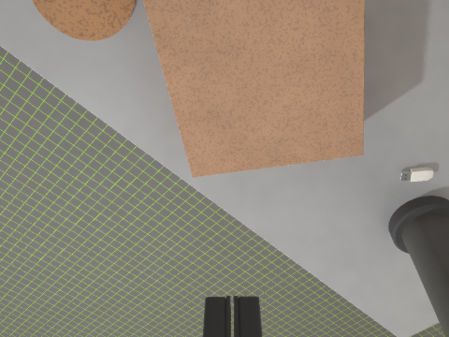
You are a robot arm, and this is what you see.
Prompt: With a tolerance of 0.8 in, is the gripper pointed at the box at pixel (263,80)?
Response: no

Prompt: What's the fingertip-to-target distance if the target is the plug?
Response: 18 in

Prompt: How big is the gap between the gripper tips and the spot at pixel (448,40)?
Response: 16 in

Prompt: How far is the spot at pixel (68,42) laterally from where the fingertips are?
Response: left 6 in

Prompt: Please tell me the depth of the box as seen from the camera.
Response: 15 in

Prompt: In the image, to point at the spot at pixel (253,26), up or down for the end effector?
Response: up

